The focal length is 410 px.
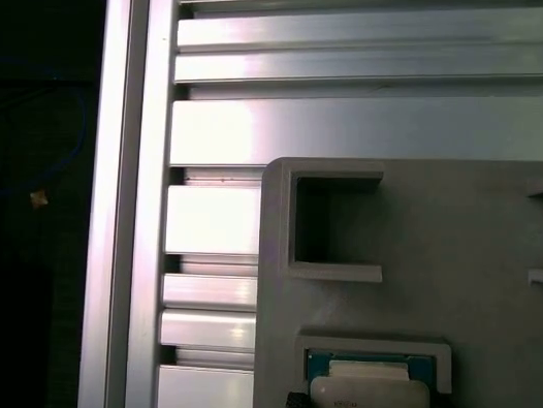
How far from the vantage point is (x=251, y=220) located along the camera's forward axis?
0.571 ft

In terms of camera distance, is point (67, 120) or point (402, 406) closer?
point (402, 406)

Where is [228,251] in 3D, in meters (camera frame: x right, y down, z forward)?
(-0.018, 0.020, 0.175)

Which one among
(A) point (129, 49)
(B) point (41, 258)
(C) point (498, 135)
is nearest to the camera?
(C) point (498, 135)

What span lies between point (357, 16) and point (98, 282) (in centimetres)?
15.9

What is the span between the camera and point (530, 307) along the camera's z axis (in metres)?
0.131

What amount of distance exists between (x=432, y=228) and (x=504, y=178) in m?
0.031

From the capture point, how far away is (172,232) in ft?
0.579

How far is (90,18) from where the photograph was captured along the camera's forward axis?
1.136 m

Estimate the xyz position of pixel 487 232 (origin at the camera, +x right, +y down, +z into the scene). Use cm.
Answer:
(7.4, 1.0, 13.5)

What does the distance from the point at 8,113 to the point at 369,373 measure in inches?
50.42

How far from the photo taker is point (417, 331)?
5.30 inches

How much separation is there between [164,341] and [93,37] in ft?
3.845

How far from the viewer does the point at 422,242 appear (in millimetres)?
137

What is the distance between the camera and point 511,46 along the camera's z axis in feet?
0.542

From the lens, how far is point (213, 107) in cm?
17.7

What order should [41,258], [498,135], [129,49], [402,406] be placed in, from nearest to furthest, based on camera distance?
1. [402,406]
2. [498,135]
3. [129,49]
4. [41,258]

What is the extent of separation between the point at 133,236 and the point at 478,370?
5.66 inches

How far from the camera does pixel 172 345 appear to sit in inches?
6.95

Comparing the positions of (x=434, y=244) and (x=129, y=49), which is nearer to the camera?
(x=434, y=244)

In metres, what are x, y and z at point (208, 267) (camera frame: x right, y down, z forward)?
(-0.027, 0.027, 0.177)

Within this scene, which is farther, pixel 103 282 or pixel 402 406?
pixel 103 282

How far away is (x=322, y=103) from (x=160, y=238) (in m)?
0.090
